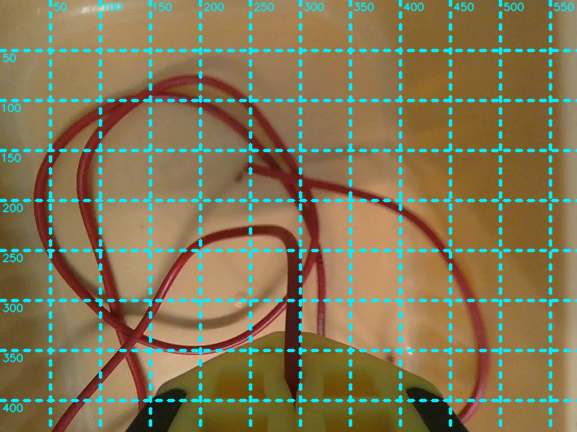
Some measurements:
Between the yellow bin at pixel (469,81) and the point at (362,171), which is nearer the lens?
the yellow bin at pixel (469,81)
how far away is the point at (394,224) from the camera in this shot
13.8 cm
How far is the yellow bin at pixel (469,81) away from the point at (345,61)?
4.5 cm
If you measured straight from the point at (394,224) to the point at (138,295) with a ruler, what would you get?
10.0 cm
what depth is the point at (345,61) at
12.7 cm
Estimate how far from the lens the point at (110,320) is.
12.6 cm
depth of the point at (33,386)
11.4 cm
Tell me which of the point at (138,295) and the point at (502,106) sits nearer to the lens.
the point at (502,106)
